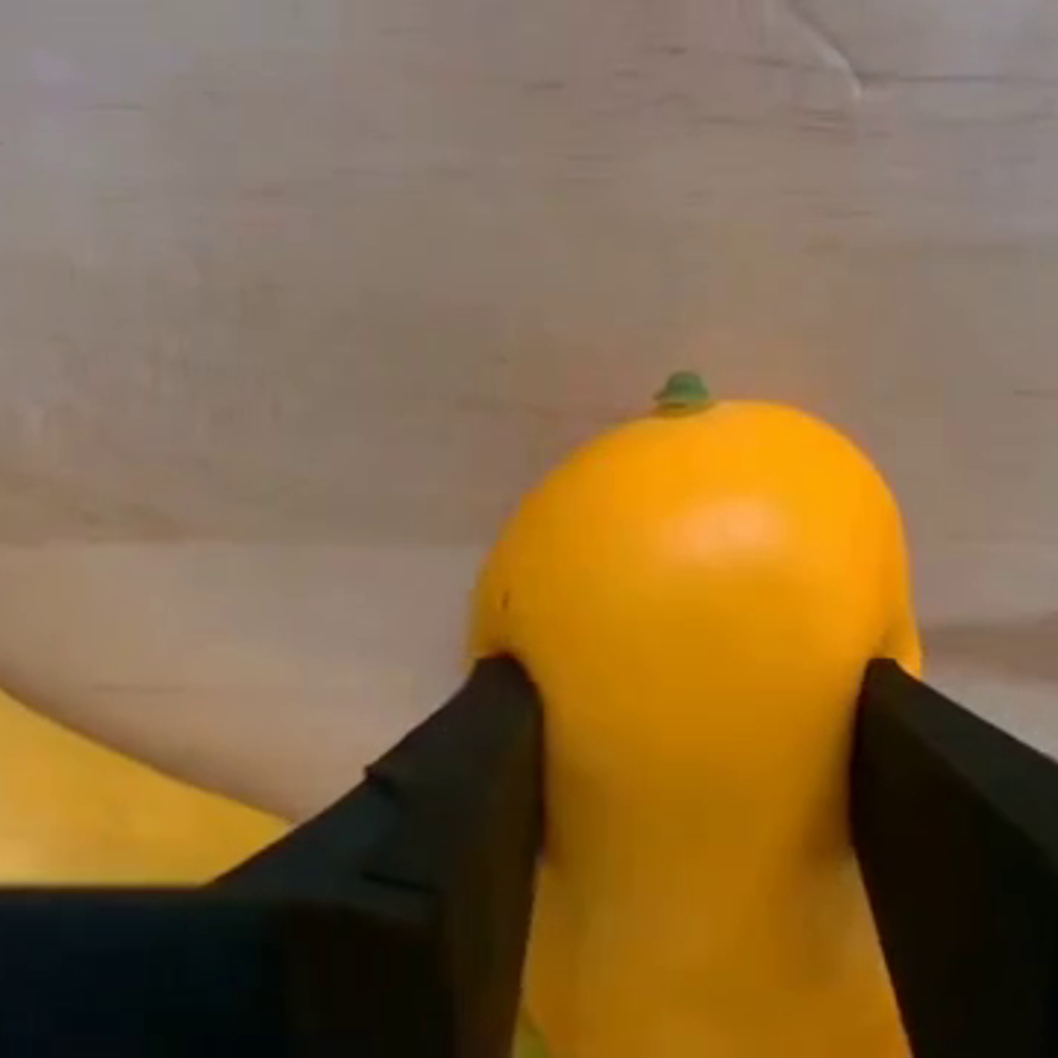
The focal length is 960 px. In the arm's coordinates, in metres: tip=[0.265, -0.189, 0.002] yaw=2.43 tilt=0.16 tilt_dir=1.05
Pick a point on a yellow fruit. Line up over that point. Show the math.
Yellow fruit: at (695, 571)
Where the gripper would land: (709, 702)
Gap right in the picture: about -0.004 m
Gap up in the picture: about 0.023 m
Picture right, in the arm's axes = (cos(yaw), sin(yaw)) = (cos(2.43), sin(2.43)) = (-0.757, 0.653)
Picture up, in the arm's axes = (-sin(yaw), cos(yaw)) = (-0.653, -0.757)
Move = gap right * picture right + gap up * picture up = -0.004 * (-0.757, 0.653) + 0.023 * (-0.653, -0.757) = (-0.012, -0.020) m
Goal = tip + move = (0.265, -0.189) + (-0.012, -0.020) = (0.253, -0.209) m
Length of the move = sqrt((-0.012)^2 + (-0.020)^2) = 0.023 m
Lined up before moving (within 0.02 m)? 0.023 >= 0.02, so no
